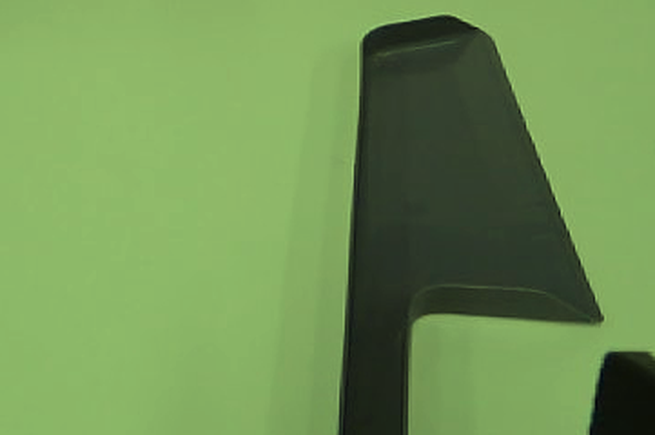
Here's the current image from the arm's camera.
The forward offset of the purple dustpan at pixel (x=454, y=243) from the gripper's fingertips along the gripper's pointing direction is 0.297 m.
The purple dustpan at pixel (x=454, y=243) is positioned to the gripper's right.
